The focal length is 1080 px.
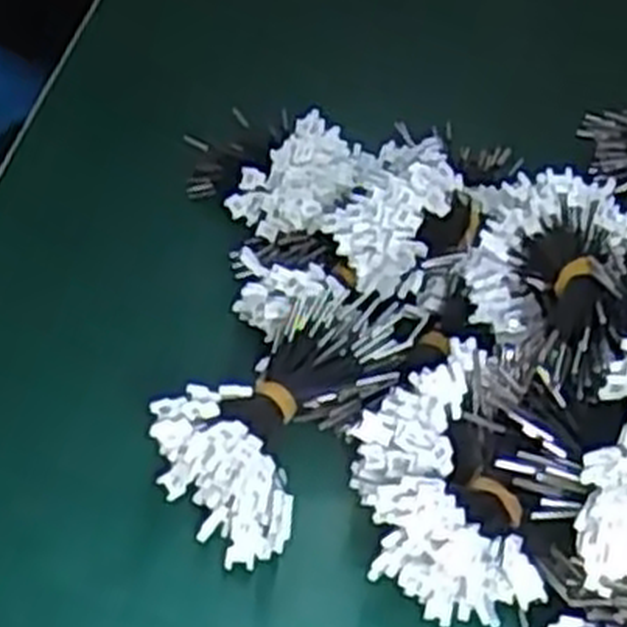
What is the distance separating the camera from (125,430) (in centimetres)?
37.5

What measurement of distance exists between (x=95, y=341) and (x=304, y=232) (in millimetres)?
93

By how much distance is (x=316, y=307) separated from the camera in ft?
1.257

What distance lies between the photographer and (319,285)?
15.21 inches

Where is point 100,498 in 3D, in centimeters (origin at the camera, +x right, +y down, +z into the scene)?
(-7.0, 6.1, 35.1)

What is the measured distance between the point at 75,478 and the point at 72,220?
0.152 meters

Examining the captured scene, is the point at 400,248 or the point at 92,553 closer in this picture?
the point at 92,553

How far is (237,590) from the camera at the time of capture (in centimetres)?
32.5

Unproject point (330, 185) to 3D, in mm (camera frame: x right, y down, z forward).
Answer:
(7, -51, 431)

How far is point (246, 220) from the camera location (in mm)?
437

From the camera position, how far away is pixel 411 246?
0.385 meters

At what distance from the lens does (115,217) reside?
47.8 cm

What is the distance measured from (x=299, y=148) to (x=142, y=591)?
196 millimetres

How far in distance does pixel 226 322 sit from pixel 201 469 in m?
0.097

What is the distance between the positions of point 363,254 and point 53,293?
131mm

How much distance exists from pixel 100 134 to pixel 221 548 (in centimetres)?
26.9

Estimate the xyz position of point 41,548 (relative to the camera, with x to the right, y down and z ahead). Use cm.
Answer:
(-8.4, 7.3, 33.1)

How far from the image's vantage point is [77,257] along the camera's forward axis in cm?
45.6

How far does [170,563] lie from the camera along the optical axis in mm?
328
